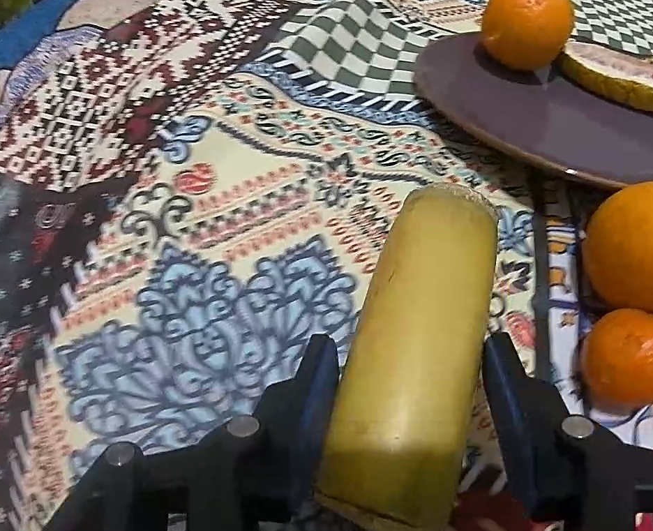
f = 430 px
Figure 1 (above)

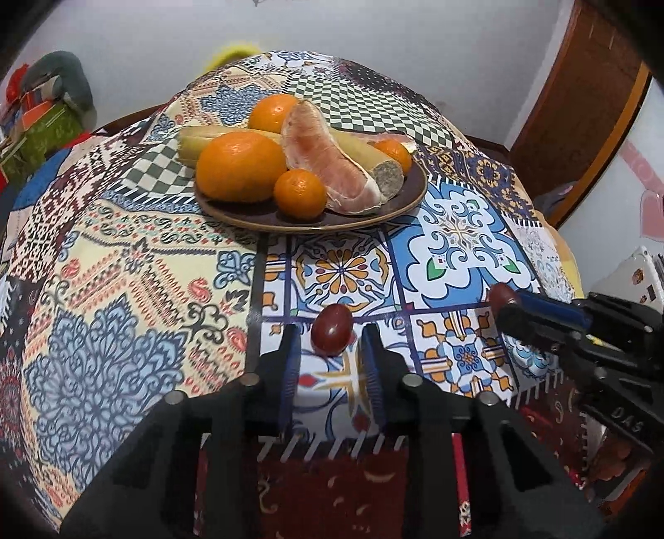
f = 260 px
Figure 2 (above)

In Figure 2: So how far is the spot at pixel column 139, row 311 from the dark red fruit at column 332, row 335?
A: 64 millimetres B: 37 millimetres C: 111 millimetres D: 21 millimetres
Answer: C
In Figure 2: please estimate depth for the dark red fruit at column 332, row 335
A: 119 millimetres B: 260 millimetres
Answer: A
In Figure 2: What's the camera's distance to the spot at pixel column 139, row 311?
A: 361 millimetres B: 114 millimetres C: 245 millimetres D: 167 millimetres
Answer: B
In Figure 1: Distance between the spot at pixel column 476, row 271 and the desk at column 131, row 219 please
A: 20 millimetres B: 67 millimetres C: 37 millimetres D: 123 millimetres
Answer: D
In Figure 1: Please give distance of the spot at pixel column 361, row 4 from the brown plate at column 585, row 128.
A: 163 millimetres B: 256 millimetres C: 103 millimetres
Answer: A
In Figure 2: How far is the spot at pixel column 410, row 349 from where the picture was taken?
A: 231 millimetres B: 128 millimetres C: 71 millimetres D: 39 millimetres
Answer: B
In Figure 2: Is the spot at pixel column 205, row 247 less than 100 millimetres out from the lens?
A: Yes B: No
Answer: B
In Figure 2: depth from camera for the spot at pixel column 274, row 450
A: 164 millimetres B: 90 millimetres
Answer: B
